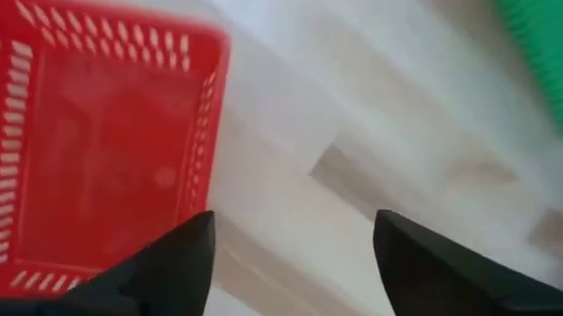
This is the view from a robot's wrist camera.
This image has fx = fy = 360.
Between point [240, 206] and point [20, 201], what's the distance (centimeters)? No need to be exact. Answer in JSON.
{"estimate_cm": 13}
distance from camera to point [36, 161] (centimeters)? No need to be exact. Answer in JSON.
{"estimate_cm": 20}
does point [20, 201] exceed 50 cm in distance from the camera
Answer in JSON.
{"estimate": false}
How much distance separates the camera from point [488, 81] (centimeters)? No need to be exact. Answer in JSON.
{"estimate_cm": 27}
